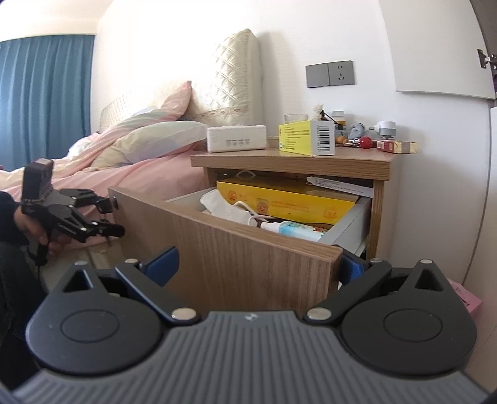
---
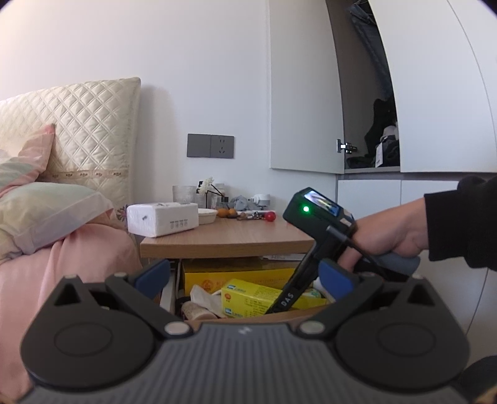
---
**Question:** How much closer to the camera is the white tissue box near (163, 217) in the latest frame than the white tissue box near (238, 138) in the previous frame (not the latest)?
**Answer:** 4.4 inches

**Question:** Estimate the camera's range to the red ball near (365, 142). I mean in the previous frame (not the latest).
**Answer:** 18.7 inches

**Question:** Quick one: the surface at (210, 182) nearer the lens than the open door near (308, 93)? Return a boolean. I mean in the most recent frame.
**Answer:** true

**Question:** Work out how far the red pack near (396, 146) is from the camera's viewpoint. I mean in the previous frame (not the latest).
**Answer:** 13.7 inches

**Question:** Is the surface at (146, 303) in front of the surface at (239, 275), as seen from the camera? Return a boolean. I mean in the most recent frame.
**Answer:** true

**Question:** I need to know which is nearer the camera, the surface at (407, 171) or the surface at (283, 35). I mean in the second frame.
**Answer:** the surface at (407, 171)

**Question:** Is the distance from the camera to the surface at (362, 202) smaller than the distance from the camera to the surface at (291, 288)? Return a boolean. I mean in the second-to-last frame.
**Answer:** false

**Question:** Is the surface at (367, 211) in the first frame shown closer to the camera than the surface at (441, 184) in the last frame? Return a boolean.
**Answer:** true

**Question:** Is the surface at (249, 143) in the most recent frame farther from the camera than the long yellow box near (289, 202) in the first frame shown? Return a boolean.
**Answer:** true

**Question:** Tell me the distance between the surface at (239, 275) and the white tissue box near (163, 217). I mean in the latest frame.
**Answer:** 7.1 inches

